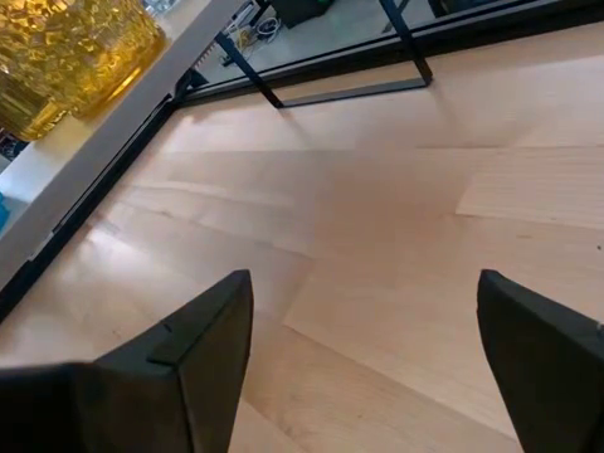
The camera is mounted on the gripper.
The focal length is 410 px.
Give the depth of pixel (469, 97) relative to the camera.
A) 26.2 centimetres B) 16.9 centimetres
A
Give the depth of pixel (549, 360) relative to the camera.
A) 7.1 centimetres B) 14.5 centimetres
A
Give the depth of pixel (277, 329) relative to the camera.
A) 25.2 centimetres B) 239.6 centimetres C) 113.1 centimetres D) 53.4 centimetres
A
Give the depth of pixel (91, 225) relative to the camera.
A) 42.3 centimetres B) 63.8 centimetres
B
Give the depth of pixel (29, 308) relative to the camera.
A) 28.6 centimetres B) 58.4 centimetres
B
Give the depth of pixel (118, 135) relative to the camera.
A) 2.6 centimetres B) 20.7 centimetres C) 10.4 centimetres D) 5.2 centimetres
B
